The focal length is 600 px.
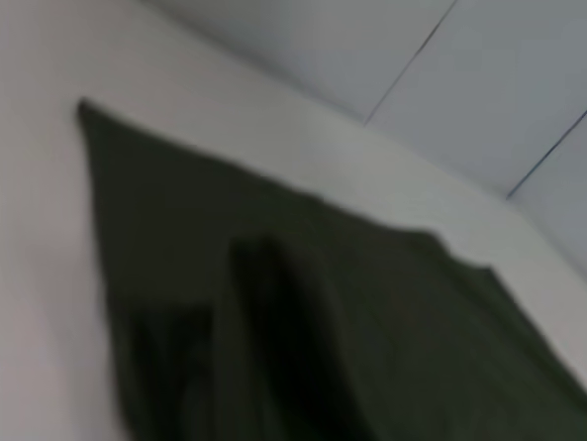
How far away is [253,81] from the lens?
815 mm

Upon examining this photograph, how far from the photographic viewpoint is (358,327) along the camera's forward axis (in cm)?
44.2

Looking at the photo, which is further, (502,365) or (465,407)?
(502,365)

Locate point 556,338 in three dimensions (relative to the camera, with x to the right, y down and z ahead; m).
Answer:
(0.302, 0.136, 0.703)

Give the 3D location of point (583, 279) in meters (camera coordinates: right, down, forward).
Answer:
(0.491, 0.101, 1.038)

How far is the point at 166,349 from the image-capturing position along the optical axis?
302 mm

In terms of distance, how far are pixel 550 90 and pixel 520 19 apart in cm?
16.8

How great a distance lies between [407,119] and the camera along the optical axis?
102.9 cm

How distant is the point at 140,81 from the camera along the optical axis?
583mm

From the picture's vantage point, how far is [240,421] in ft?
0.953

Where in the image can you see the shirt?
(302, 323)

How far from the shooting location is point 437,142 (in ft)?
3.537

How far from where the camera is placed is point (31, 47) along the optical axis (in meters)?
0.505

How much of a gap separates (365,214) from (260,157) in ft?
0.433

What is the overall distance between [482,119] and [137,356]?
36.17 inches

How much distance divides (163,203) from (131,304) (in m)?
0.120

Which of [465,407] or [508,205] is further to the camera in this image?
[508,205]

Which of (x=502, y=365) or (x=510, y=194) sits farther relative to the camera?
(x=510, y=194)
